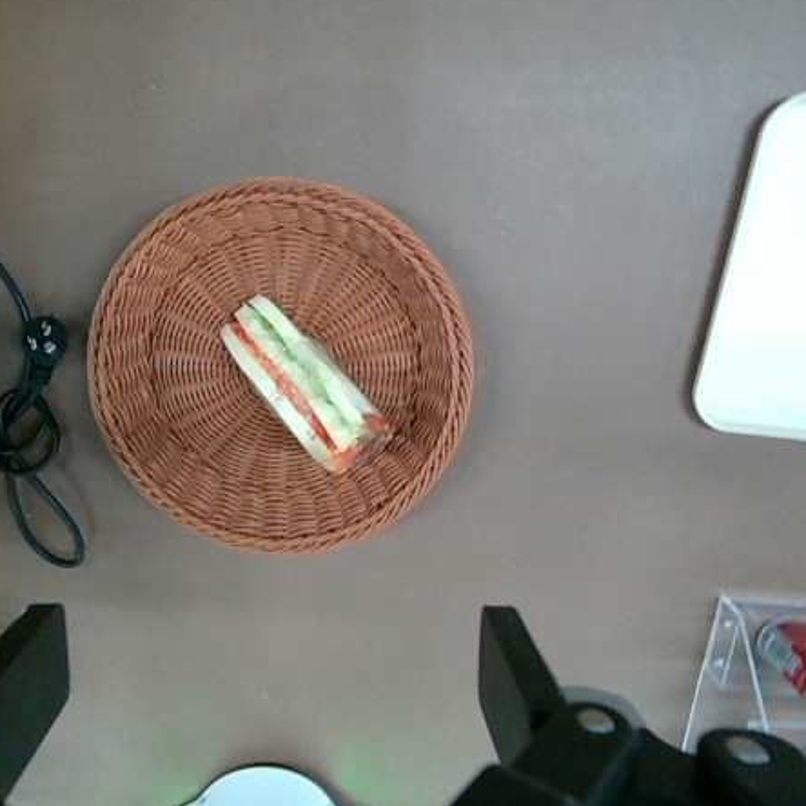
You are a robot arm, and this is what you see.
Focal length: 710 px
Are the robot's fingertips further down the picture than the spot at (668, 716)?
No.
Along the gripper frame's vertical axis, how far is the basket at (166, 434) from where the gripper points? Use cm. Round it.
Down by 6 cm.
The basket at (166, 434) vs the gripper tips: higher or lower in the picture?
Higher.
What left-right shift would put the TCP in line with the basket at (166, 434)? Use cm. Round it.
Left by 12 cm.
